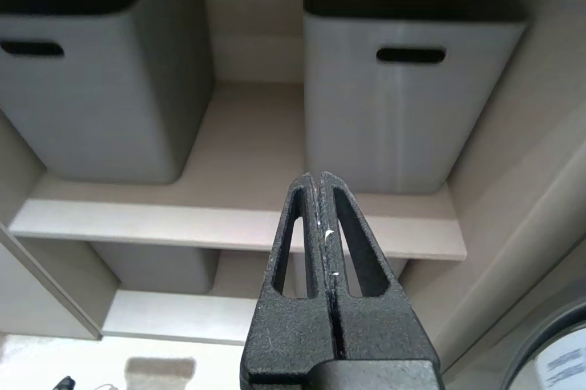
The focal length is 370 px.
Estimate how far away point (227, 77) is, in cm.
84.5
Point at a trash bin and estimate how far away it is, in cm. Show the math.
Pixel: (407, 51)
Edge pixels: (305, 90), (489, 95)
Span in pixels = √((489 − 305)² + (95 − 90)²) = 184 px
True span ≈ 22.9 cm
Depth = focal length × true span ÷ span in pixels = 370 × 22.9 ÷ 184 = 46.0 cm
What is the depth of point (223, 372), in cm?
84.7
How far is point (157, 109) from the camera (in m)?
0.522
